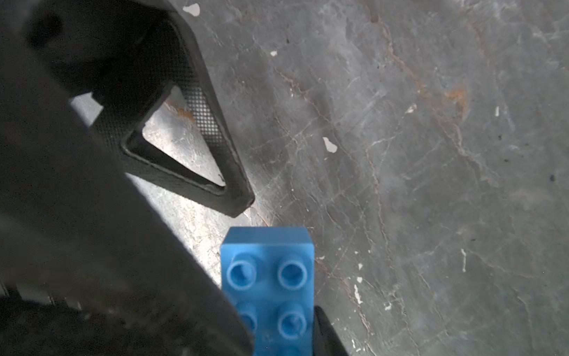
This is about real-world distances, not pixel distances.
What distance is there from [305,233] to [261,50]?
0.11 metres

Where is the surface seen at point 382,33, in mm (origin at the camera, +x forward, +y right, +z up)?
(151, 59, 82)

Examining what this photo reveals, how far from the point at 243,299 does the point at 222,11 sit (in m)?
0.15

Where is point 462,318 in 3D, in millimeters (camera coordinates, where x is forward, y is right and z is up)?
(171, 123, -91)

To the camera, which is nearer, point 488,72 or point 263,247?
point 263,247

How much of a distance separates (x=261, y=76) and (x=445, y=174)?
132mm

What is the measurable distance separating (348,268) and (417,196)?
6.3cm

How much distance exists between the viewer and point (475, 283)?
0.553 feet

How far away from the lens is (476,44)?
0.507 feet

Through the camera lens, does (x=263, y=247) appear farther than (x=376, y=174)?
No

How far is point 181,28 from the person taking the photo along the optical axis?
8.4cm

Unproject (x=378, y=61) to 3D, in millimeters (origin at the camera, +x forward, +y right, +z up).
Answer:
(153, 57, 67)

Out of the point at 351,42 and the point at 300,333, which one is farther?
the point at 351,42

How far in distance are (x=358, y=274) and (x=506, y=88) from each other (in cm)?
14.2

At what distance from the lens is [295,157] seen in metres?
0.15

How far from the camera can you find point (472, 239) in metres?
0.17

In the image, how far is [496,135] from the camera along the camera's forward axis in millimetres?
160

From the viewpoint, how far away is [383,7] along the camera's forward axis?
0.492 feet

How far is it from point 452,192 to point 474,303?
7.5 centimetres

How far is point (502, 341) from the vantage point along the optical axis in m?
0.17

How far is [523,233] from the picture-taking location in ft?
0.55
